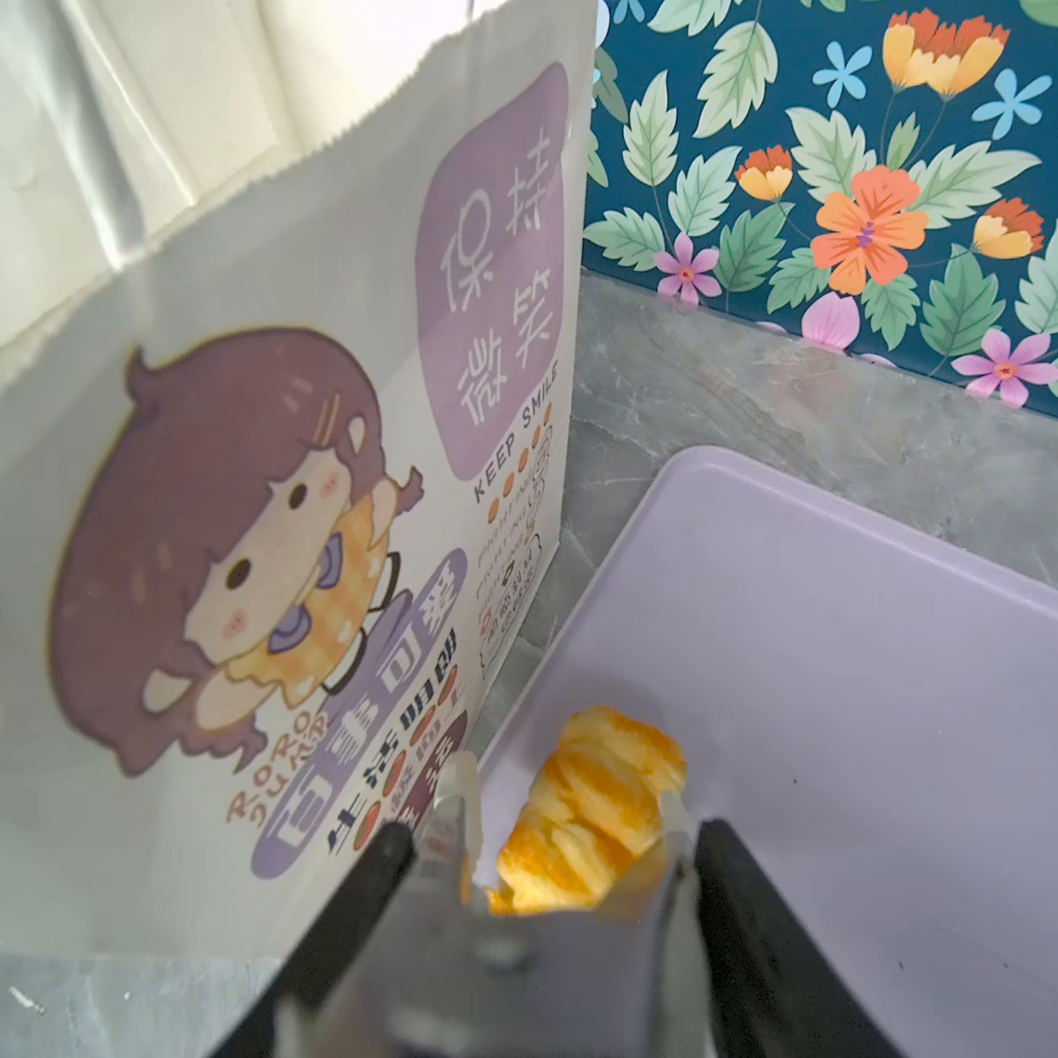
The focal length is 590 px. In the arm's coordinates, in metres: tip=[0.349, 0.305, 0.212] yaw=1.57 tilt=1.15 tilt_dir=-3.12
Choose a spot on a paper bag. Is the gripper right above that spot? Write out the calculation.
Paper bag: at (79, 677)
Where the gripper would land: (559, 968)
Gap right in the picture ≈ -0.062 m
Gap up in the picture ≈ 0.013 m
Picture right, in the arm's axes = (cos(yaw), sin(yaw)) = (cos(1.57), sin(1.57)) = (0.001, 1.000)
Picture up, in the arm's axes = (-sin(yaw), cos(yaw)) = (-1.000, 0.001)
Move = gap right * picture right + gap up * picture up = -0.062 * (0.001, 1.000) + 0.013 * (-1.000, 0.001) = (-0.013, -0.062) m
Goal = tip + move = (0.349, 0.305) + (-0.013, -0.062) = (0.336, 0.243) m
Length of the move = sqrt((-0.013)^2 + (-0.062)^2) = 0.063 m
Lined up (within 0.02 m)? 0.063 >= 0.02, so no
